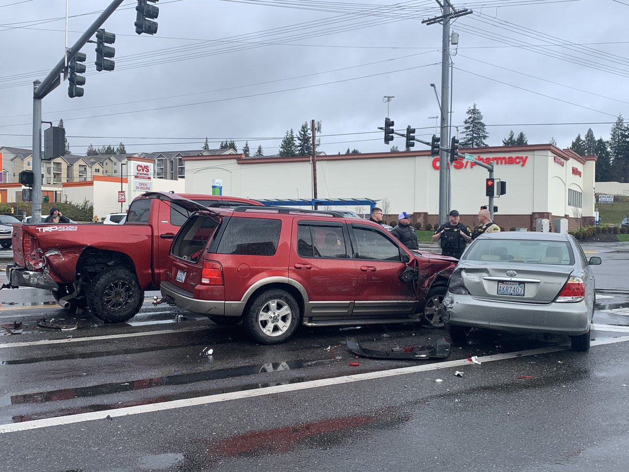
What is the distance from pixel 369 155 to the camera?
174ft

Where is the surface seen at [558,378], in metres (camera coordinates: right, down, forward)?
(2.57, 1.50, 6.20)

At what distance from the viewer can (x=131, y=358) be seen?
6.86m

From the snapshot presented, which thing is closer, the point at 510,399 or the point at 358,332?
the point at 510,399

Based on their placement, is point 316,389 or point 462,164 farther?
point 462,164

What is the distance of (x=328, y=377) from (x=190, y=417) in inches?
67.4

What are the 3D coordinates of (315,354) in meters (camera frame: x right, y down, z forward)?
(0.02, 1.44, 7.18)

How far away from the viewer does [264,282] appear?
7328mm

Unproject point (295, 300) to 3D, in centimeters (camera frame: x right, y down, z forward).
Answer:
(-24, 84, 768)

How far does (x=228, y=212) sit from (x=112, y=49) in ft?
31.6

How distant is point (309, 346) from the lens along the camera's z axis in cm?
758

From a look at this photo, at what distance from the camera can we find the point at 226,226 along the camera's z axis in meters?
7.32

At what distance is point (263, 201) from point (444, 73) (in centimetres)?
2315

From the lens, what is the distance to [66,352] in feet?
23.3

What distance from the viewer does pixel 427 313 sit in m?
8.70

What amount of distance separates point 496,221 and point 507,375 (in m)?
44.5

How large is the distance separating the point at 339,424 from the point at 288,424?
42cm

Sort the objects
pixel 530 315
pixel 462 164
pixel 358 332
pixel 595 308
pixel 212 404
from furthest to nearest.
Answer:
pixel 462 164 → pixel 595 308 → pixel 358 332 → pixel 530 315 → pixel 212 404

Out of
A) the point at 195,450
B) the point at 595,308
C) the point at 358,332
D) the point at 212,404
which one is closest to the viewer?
the point at 195,450

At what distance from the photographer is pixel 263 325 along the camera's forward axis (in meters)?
7.48

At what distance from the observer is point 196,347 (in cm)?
741

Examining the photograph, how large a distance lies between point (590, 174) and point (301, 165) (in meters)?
28.7

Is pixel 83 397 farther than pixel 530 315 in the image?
No
